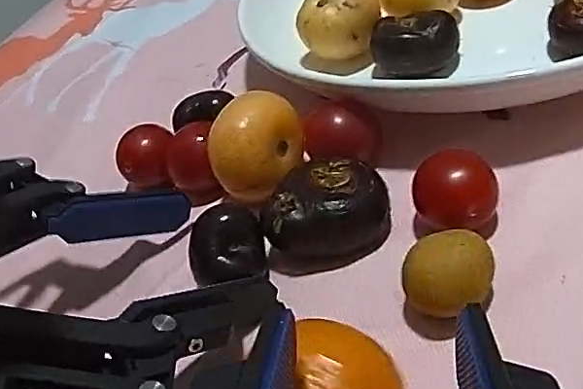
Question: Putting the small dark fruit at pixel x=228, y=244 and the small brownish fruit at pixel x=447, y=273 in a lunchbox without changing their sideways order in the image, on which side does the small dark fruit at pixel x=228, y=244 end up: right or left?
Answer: left

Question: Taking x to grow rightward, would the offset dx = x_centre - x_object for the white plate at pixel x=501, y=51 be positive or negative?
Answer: negative

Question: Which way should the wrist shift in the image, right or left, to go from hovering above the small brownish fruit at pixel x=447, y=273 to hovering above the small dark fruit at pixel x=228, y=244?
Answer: left

